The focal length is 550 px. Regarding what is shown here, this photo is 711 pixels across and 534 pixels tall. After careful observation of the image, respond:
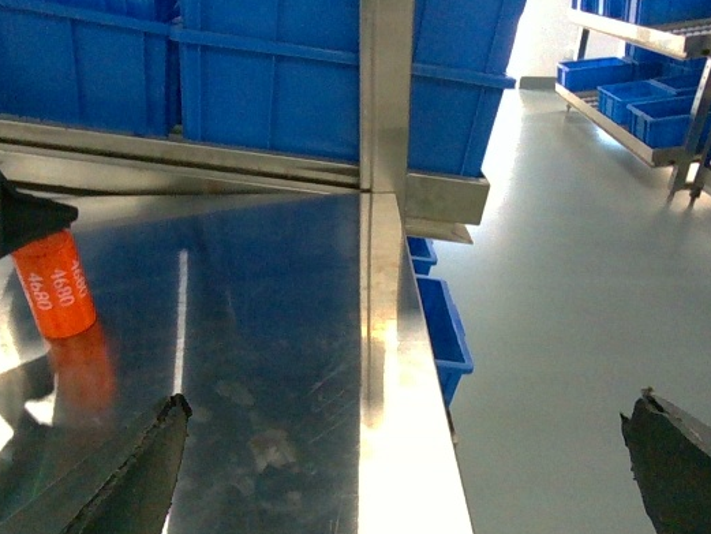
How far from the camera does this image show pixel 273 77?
77.2 cm

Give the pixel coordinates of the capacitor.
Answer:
(59,297)

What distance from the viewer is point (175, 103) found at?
0.863 m

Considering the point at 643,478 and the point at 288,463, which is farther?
the point at 288,463

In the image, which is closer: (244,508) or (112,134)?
(244,508)

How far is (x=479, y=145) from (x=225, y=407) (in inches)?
22.96

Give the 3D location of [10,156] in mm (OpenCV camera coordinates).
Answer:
(-470, -150, 744)

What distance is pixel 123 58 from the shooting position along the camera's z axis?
80.8cm

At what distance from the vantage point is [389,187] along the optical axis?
767 millimetres

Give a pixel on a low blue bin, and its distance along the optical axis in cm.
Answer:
(449, 332), 121.0 cm

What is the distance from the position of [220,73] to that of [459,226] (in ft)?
1.396

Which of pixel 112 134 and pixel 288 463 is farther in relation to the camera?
pixel 112 134

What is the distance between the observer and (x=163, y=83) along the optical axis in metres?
0.829

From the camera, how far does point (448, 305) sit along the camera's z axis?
4.137 feet

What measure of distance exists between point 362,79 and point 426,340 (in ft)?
1.242

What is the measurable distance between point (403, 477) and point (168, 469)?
27.4 cm

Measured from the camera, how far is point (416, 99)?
2.600 feet

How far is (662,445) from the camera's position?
86 millimetres

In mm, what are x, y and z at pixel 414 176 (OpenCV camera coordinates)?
(86, -133, 819)
